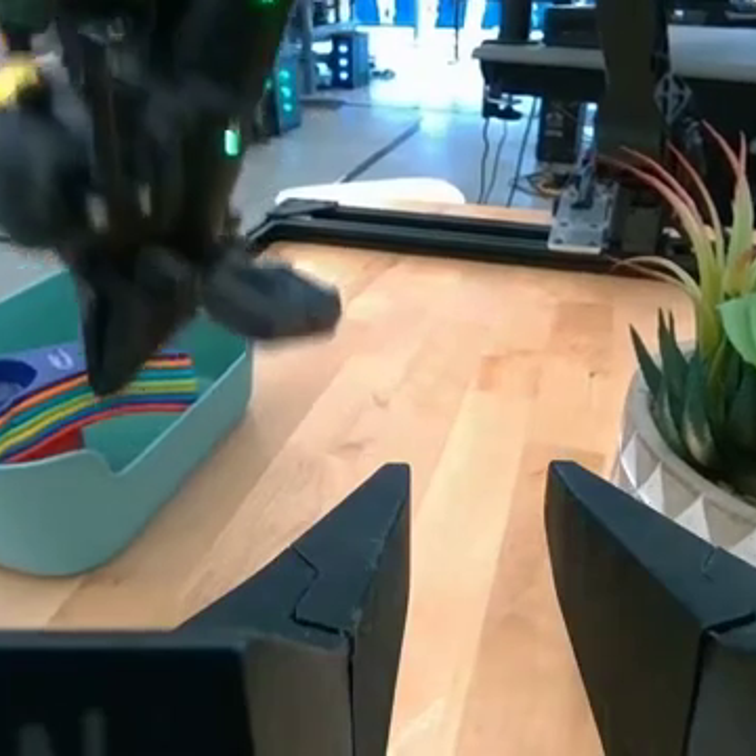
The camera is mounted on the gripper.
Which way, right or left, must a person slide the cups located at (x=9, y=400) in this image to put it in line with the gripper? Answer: right
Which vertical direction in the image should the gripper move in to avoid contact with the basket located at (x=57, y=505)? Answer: up
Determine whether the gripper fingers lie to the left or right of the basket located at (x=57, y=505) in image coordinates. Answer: right
